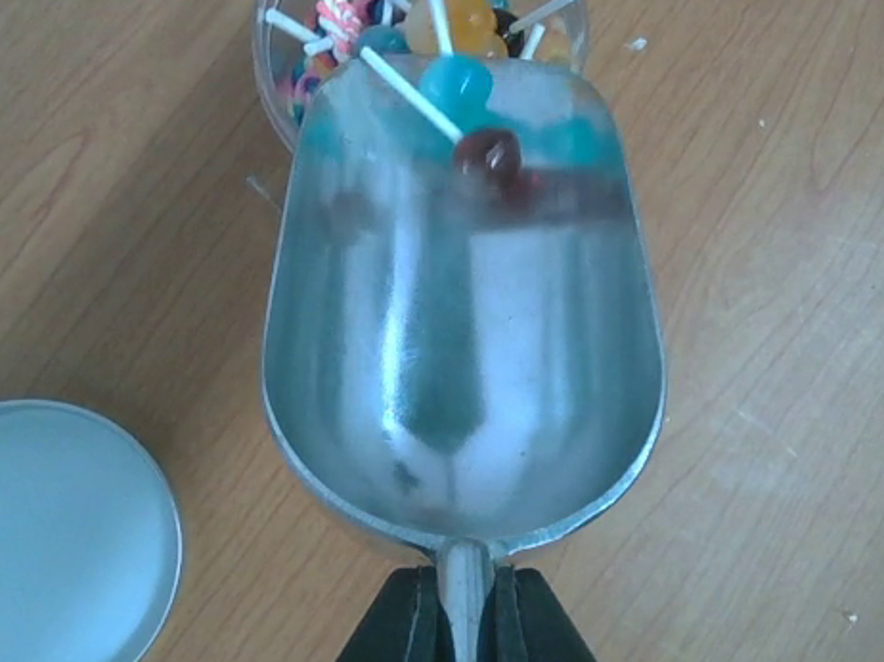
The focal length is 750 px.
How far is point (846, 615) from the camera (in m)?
0.24
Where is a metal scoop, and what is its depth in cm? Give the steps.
Location: (464, 375)
Edges: (274, 430), (659, 430)
Apparent span = 659 − 274 = 385 px
Physical span ≈ 5.6 cm
Distance = focal length × physical span ÷ apparent span = 750 × 5.6 ÷ 385 = 10.9 cm
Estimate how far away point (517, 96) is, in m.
0.14
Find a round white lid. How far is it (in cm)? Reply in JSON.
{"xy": [25, 561], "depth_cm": 21.2}
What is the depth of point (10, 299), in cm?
22.2
